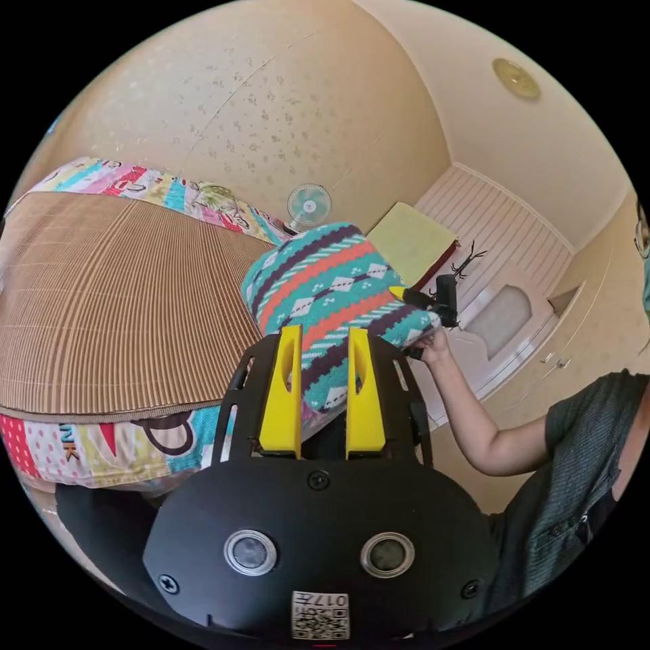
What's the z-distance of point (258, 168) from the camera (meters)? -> 1.329 meters
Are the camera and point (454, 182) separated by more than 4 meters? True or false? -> false
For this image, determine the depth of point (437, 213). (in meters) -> 2.499 meters
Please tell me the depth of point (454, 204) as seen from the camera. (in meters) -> 2.288 meters
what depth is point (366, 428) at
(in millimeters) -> 68 millimeters
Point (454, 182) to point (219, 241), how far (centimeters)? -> 366.0 centimeters
